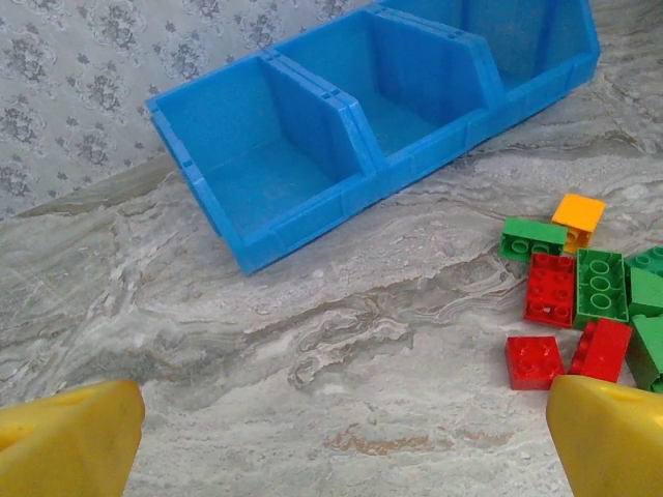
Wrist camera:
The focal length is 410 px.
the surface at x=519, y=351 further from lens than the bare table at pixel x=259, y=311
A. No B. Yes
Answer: A
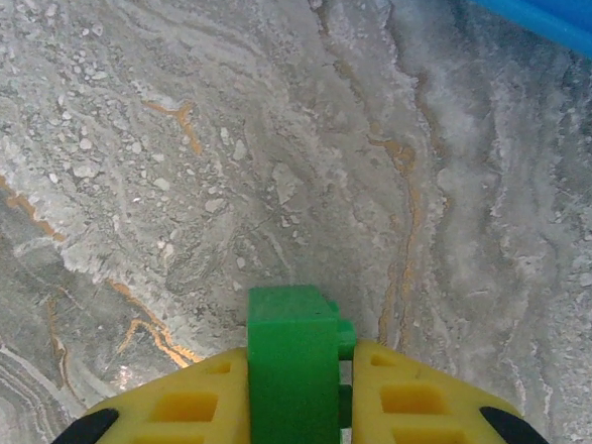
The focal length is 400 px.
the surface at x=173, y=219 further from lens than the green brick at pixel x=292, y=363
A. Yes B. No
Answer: A
